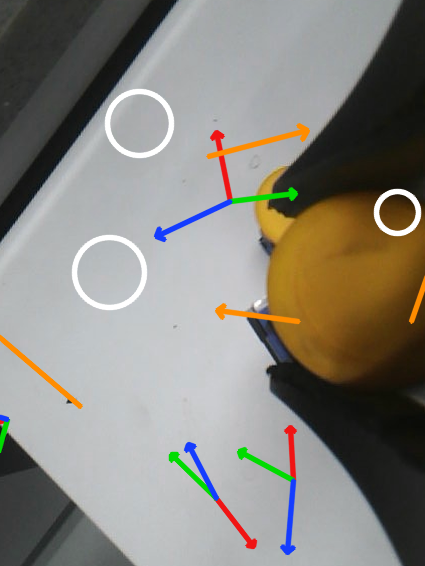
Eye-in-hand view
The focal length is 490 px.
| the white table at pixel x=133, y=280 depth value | 31 centimetres |
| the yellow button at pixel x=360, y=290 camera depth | 9 centimetres |
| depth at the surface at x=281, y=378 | 12 centimetres |
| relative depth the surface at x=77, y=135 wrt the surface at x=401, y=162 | 25 centimetres |
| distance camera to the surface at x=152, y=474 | 28 centimetres |
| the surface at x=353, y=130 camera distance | 8 centimetres |
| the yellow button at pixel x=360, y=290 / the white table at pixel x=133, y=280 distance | 23 centimetres |
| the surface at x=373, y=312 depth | 9 centimetres |
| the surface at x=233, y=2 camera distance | 33 centimetres |
